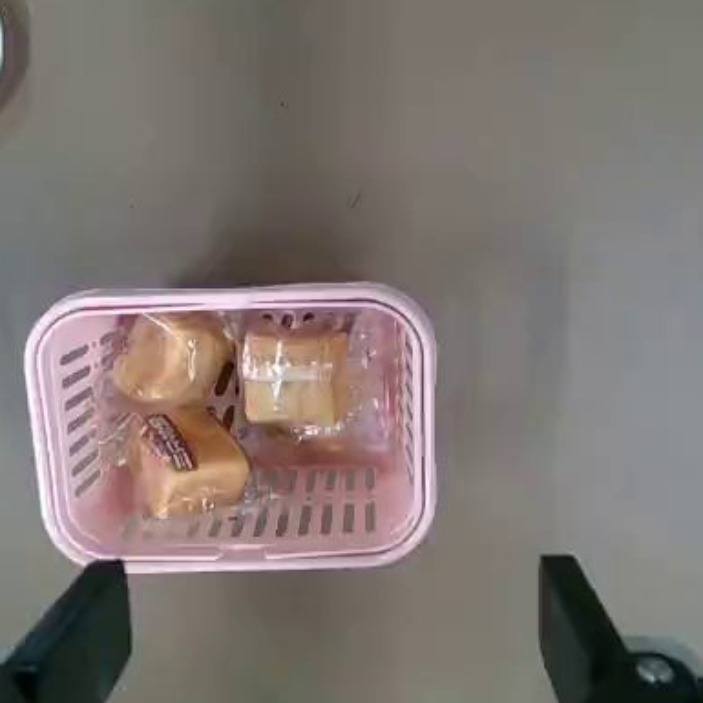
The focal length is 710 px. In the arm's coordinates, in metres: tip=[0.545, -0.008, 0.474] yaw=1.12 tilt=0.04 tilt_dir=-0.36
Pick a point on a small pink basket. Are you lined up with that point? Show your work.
Small pink basket: at (353, 512)
Going straight down, the gripper lands at: (368, 292)
Offset right in the image ~ -0.013 m
Offset up in the image ~ -0.166 m
Image right, in the arm's axes = (cos(yaw), sin(yaw)) = (cos(1.12), sin(1.12)) = (0.436, 0.900)
Image up, in the arm's axes = (-sin(yaw), cos(yaw)) = (-0.900, 0.436)
Move = offset right * image right + offset up * image up = -0.013 * (0.436, 0.900) + (-0.166) * (-0.900, 0.436) = (0.144, -0.084) m
Target = tip + move = (0.545, -0.008) + (0.144, -0.084) = (0.689, -0.092) m
Length of the move = sqrt(0.144**2 + (-0.084)**2) = 0.167 m
Lined up (within 0.02 m)? 0.167 >= 0.02, so no
